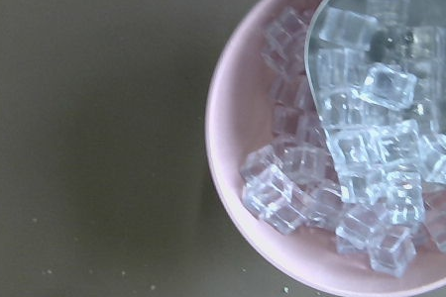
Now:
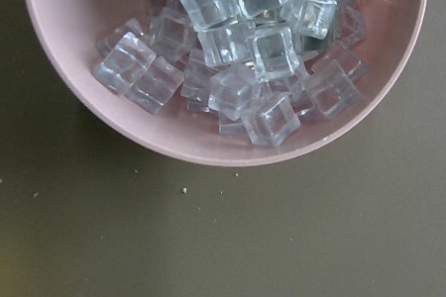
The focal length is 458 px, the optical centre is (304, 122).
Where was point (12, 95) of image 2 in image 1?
[142, 194]
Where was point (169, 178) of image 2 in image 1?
[273, 278]
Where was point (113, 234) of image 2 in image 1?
out of view
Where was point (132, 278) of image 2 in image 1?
out of view
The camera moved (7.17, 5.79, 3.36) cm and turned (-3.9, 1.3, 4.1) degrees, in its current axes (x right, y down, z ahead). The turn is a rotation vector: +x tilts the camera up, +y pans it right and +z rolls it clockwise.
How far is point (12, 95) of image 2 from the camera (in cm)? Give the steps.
Match in image 1: (142, 194)
Lens distortion: small
Corrected for the turn = (142, 194) rotated by (3.9, -1.3, -4.1) degrees = (136, 175)
Shift in x = 136 - 12 = 124 px
Pixels from centre = 136 - 304 = -168 px
Depth = (focal length · move right - pixels from centre · move ahead) / shift = (458 · 7.17 - (-168) · 3.36) / 124 = (3283.86 - (-564.48)) / 124 = 3848.34 / 124 = 31.0 cm
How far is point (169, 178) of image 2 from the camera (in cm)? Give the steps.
Match in image 1: (273, 278)
Lens distortion: small
Corrected for the turn = (273, 278) rotated by (3.9, -1.3, -4.1) degrees = (273, 246)
Shift in x = 273 - 169 = 104 px
Pixels from centre = 273 - 304 = -31 px
Depth = (focal length · move right - pixels from centre · move ahead) / shift = (458 · 7.17 - (-31) · 3.36) / 104 = (3283.86 - (-104.16)) / 104 = 3388.02 / 104 = 32.6 cm
